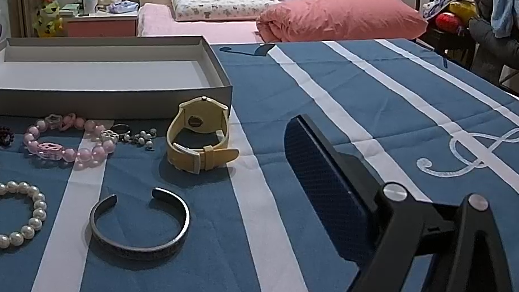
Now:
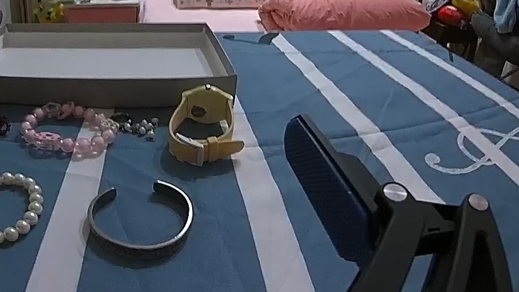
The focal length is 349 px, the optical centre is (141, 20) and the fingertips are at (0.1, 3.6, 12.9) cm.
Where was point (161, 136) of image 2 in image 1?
[159, 146]
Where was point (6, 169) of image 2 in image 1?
[10, 178]
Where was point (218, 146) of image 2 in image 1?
[214, 154]
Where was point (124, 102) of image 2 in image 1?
[123, 114]
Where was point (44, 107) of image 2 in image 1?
[46, 119]
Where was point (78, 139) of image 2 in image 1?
[79, 149]
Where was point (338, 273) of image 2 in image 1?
[333, 272]
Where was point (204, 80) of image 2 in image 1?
[200, 91]
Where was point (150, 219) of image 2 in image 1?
[149, 223]
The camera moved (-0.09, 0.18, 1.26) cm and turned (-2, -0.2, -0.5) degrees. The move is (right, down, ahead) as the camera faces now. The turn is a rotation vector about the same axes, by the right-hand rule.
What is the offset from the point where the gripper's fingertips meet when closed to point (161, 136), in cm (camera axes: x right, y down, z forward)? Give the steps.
Match in image 1: (159, 146)
Lens distortion: small
Corrected for the turn = (159, 146) rotated by (2, 0.2, 0.5) degrees = (159, 133)
Disparity in y = 133 - 136 = -3 px, too small to triangulate
Estimated depth ≈ 29.7 cm
Right of the camera ≈ 1.8 cm
Down from the camera ≈ 10.3 cm
Offset = (right, down, depth) - fingertips = (1.8, 10.3, 29.7) - (0.1, 3.6, 12.9) = (1.7, 6.7, 16.8) cm
Between the fingers? no
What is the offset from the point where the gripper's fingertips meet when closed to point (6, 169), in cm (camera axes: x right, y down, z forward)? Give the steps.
Match in image 1: (10, 178)
Lens distortion: too large to triangulate
Estimated depth ≈ 24.5 cm
Right of the camera ≈ -10.8 cm
Down from the camera ≈ 11.9 cm
Offset = (right, down, depth) - fingertips = (-10.8, 11.9, 24.5) - (0.1, 3.6, 12.9) = (-10.9, 8.3, 11.6) cm
Between the fingers? no
